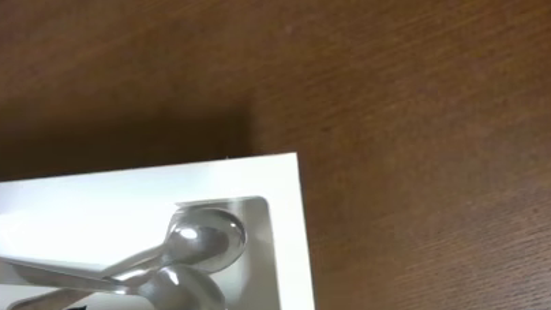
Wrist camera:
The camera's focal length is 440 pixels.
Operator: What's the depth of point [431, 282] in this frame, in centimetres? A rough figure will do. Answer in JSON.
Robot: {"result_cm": 26}
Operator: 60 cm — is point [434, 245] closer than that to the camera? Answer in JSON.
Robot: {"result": true}
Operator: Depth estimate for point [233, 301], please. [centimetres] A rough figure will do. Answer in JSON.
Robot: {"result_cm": 29}
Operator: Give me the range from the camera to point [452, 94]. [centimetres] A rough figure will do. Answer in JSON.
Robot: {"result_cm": 26}
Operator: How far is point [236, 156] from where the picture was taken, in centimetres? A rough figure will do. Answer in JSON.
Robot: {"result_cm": 29}
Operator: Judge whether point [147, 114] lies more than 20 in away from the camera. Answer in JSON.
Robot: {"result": false}
